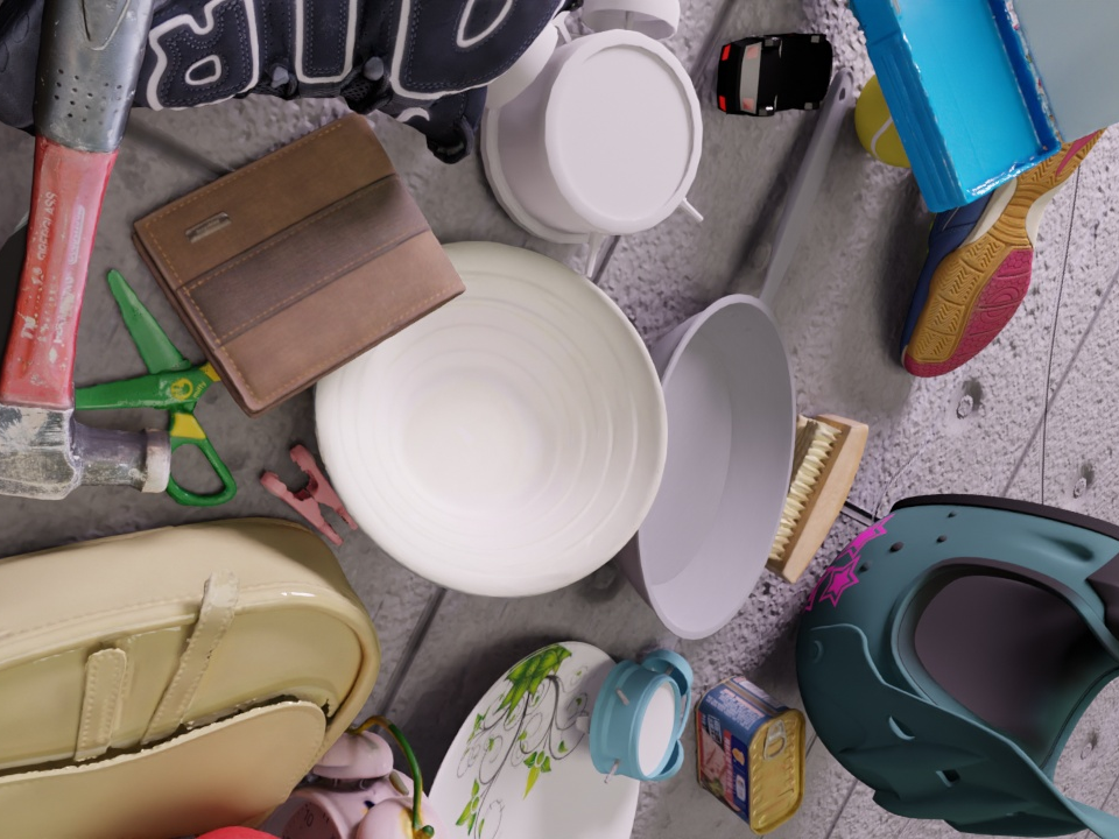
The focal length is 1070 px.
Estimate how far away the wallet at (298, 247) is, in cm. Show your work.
Opposite edges: (186, 325), (410, 192)
Real span ≈ 11.7 cm
Span in the image = √((410 − 186)² + (325 − 192)²) = 261 px
Depth = focal length × real span / span in the image = 1070 × 11.7 / 261 = 48.0 cm
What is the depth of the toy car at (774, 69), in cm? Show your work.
Opposite edges: (716, 74), (832, 74)
Real span ≈ 6.5 cm
Span in the image = 832 − 716 = 116 px
Depth = focal length × real span / span in the image = 1070 × 6.5 / 116 = 60.0 cm
